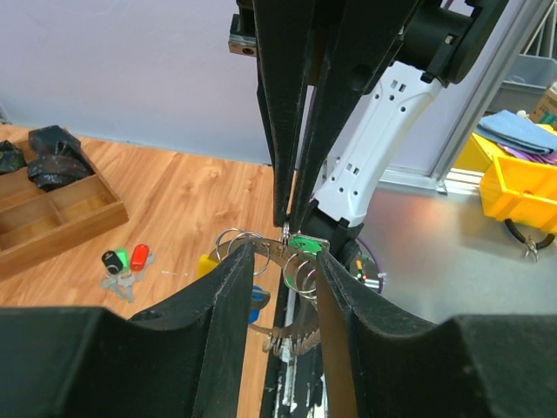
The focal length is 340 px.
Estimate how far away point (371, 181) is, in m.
0.423
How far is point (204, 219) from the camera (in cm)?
61.0
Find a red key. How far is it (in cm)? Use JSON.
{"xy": [140, 254], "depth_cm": 53.9}
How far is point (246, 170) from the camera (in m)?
0.713
